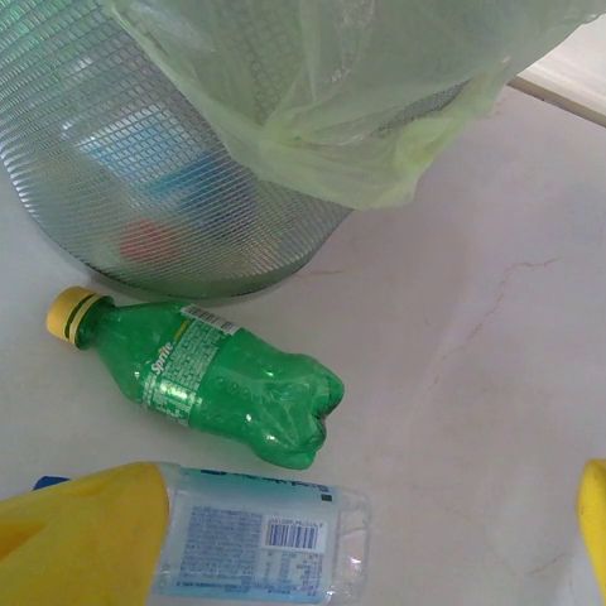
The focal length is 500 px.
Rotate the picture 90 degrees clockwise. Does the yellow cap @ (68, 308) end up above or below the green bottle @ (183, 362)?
above

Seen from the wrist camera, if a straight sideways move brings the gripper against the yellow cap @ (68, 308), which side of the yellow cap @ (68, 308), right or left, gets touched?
right

